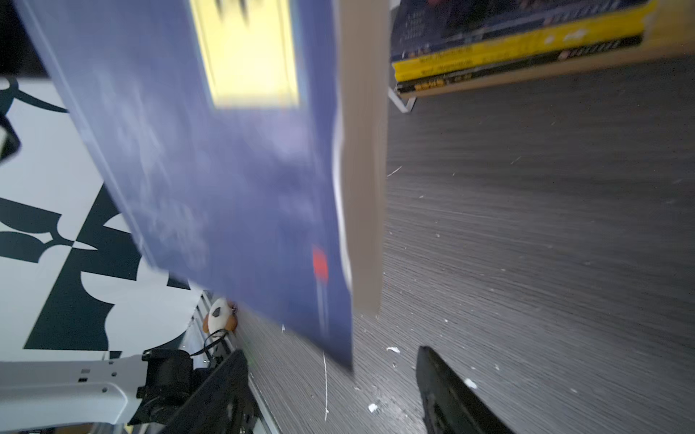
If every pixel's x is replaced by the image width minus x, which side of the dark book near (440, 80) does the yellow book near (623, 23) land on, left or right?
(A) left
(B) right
(A) left

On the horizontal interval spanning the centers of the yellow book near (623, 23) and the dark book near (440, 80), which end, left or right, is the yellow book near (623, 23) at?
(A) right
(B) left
(A) right

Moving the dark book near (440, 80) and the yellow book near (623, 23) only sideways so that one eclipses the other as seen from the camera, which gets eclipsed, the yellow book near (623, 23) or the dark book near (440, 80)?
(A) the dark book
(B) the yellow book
(A) the dark book

